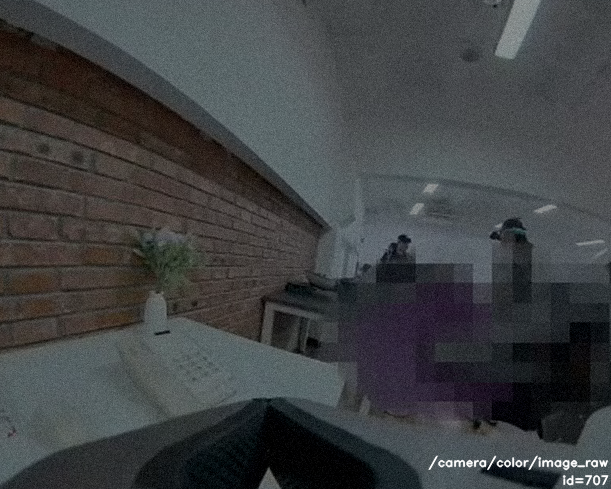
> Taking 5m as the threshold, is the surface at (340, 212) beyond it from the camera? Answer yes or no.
No
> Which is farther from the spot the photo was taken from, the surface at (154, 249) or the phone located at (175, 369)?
surface at (154, 249)
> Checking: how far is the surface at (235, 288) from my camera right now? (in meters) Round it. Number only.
1.2
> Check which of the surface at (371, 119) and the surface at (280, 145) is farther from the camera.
surface at (371, 119)
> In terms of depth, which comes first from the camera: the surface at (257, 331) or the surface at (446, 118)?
surface at (257, 331)
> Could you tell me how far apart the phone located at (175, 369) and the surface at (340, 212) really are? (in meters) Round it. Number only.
2.6
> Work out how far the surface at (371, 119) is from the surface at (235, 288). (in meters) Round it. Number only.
2.5
